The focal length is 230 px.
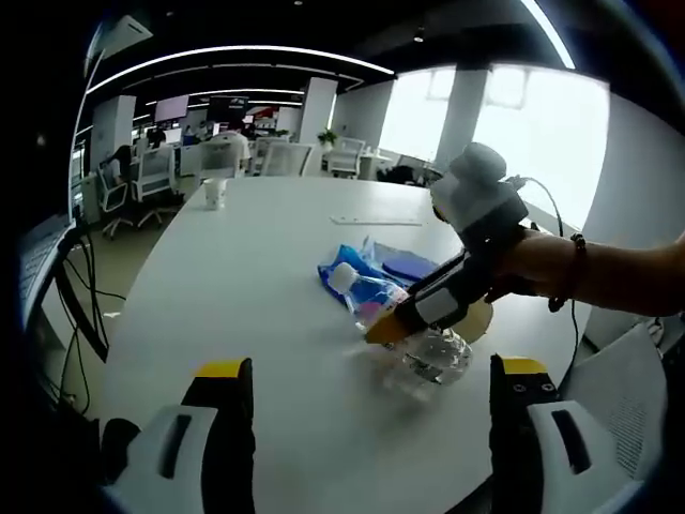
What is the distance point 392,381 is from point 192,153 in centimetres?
536.3

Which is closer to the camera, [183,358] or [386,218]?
[183,358]

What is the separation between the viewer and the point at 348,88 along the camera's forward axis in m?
4.838

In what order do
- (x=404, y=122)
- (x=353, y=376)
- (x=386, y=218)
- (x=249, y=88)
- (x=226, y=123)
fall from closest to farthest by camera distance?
(x=353, y=376)
(x=386, y=218)
(x=226, y=123)
(x=404, y=122)
(x=249, y=88)

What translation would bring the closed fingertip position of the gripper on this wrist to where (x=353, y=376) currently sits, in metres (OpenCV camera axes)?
(-0.009, 0.069, 0.095)

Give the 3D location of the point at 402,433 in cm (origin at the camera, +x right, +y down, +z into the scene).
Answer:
(3.7, 16.0, 16.9)

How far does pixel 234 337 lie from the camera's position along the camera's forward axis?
0.224 meters

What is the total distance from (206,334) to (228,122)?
3.290 m

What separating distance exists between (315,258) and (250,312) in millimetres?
169

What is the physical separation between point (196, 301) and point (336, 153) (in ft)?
10.657

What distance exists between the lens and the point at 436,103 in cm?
288.0

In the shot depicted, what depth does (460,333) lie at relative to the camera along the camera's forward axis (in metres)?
0.248

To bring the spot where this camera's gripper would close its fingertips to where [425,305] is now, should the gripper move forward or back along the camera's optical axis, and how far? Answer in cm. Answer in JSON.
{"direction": "forward", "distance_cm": 3.6}

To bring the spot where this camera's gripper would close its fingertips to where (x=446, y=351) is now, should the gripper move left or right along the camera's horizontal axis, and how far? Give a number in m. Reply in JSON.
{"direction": "right", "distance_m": 0.078}

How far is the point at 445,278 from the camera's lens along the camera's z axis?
0.158m

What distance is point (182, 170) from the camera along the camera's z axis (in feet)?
11.031

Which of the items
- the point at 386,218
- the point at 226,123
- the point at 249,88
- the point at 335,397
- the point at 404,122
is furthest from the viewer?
the point at 249,88

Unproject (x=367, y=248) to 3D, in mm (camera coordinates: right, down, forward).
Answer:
(6, -28, 424)

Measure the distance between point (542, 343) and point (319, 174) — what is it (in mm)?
3209

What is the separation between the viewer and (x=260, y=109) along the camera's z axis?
4.431m

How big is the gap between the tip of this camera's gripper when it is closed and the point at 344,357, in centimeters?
12.9

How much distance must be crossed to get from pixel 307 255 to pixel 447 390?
0.322 meters

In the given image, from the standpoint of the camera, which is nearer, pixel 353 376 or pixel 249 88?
pixel 353 376

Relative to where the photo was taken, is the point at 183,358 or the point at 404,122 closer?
the point at 183,358

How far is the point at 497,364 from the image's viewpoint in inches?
3.51

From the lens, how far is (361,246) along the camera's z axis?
47.9 cm

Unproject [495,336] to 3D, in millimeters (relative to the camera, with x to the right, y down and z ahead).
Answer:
(208, 116, 304)
